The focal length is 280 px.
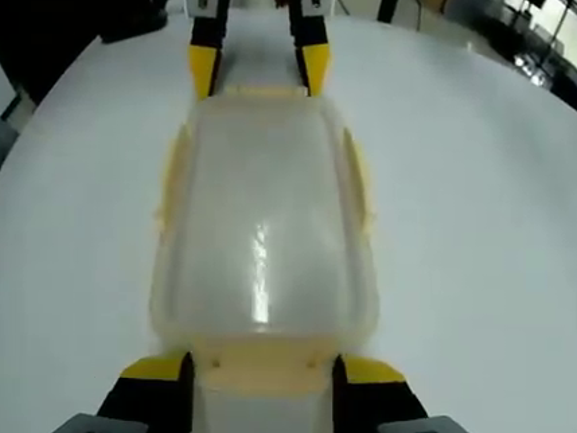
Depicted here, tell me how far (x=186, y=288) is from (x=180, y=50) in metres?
0.261

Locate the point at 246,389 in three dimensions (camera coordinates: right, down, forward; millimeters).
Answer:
(-17, 76, 108)

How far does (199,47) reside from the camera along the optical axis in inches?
6.68

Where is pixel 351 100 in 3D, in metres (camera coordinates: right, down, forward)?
(0.055, -0.099, 0.225)

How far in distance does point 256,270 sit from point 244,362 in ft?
0.143

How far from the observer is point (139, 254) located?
0.453 feet

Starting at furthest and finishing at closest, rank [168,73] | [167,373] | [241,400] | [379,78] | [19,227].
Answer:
[379,78] > [168,73] > [19,227] > [241,400] > [167,373]

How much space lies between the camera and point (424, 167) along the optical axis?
0.194 m

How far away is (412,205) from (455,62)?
1.059ft

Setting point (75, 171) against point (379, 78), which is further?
point (379, 78)

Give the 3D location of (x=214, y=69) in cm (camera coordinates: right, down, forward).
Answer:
(-5.1, -10.8, 18.3)

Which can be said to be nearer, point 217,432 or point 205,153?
point 217,432

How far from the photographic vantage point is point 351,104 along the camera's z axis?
222mm

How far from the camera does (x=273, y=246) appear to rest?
0.463 feet

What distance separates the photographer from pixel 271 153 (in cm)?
17.4

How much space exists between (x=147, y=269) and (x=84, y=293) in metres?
0.041

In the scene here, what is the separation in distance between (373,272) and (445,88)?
10.20 inches

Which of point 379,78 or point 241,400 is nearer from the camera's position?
point 241,400

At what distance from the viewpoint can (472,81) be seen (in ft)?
0.998

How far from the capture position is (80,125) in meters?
0.188

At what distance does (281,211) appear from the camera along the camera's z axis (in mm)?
152

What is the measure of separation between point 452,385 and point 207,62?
0.255 metres

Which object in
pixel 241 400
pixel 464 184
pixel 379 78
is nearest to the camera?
pixel 241 400
